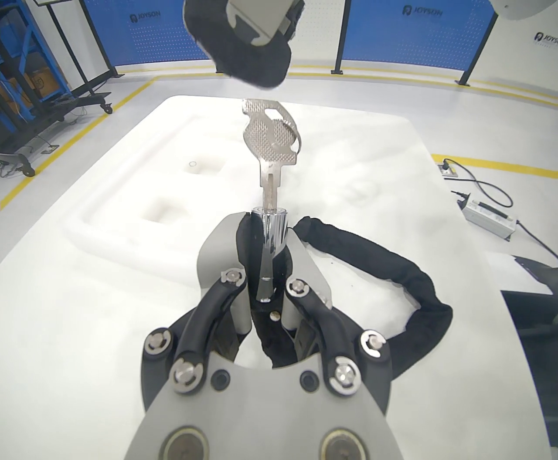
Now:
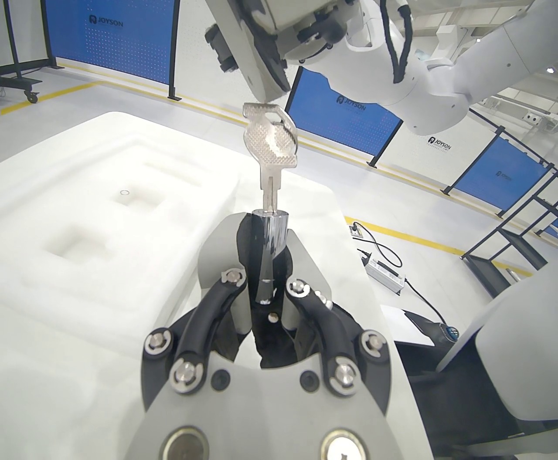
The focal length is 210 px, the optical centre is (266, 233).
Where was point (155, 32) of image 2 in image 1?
hidden
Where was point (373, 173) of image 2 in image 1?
[465, 93]
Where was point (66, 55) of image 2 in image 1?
[123, 62]
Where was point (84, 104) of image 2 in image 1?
[149, 103]
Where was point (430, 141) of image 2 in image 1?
[536, 38]
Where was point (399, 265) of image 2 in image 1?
[509, 204]
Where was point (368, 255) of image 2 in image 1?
[465, 197]
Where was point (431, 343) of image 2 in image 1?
[549, 291]
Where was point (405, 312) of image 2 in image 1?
[517, 258]
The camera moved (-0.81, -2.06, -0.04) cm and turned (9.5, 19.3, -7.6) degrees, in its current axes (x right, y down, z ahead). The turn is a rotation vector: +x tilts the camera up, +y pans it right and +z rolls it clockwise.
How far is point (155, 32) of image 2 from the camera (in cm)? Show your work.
In image 1: hidden, so can't triangulate
Estimated depth ≈ 210.8 cm
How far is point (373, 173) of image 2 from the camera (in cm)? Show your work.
In image 1: (465, 93)
Lens distortion: too large to triangulate
Estimated depth ≈ 276.5 cm
